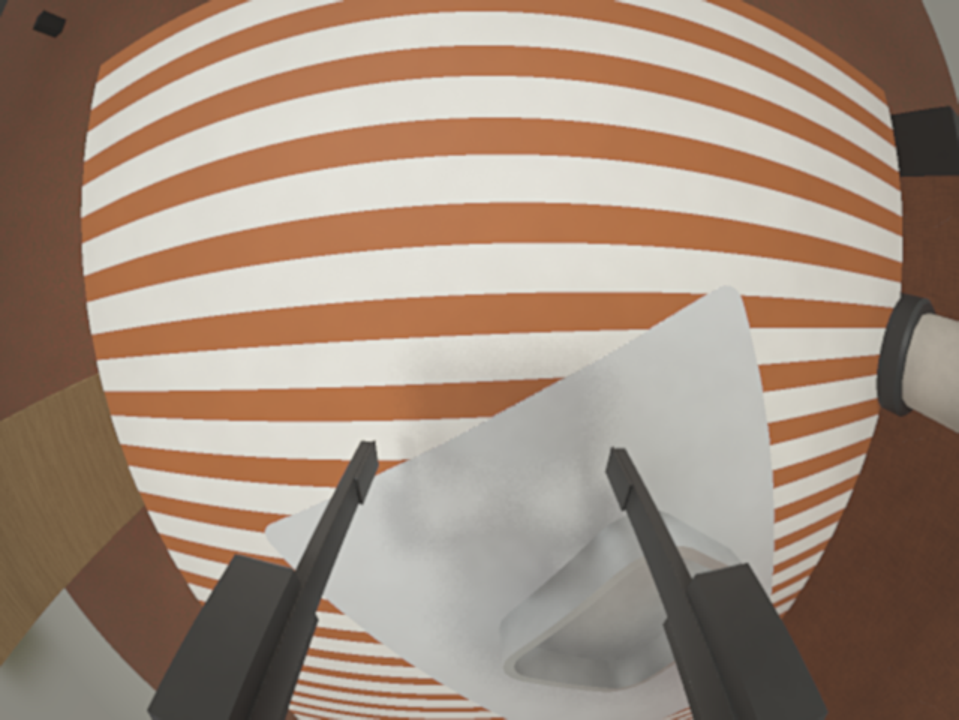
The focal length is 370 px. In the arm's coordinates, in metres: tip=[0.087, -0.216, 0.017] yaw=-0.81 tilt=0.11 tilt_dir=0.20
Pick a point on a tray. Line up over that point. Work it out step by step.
Tray: pixel (610, 626)
Where the gripper would land: (486, 406)
Offset right in the picture ~ 0.087 m
Offset up in the picture ~ -0.154 m
Picture right, in the arm's axes = (cos(yaw), sin(yaw)) = (cos(-0.81), sin(-0.81)) = (0.689, -0.724)
Picture up, in the arm's axes = (-sin(yaw), cos(yaw)) = (0.724, 0.689)
Move = offset right * picture right + offset up * picture up = 0.087 * (0.689, -0.724) + (-0.154) * (0.724, 0.689) = (-0.052, -0.169) m
Goal = tip + move = (0.087, -0.216) + (-0.052, -0.169) = (0.035, -0.385) m
Length of the move = sqrt((-0.052)**2 + (-0.169)**2) = 0.177 m
Already lined up (within 0.02 m)? 0.177 >= 0.02, so no
